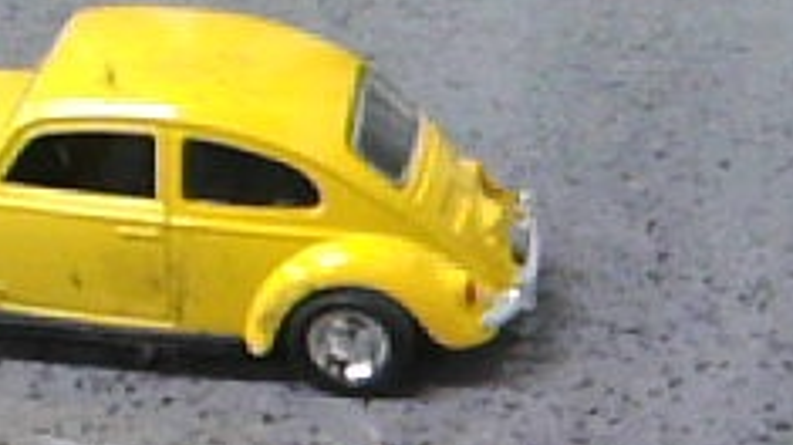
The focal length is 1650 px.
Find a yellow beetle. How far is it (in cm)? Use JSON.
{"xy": [156, 200], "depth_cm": 22.2}
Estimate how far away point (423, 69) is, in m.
0.323
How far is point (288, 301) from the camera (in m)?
0.225
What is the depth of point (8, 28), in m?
0.329
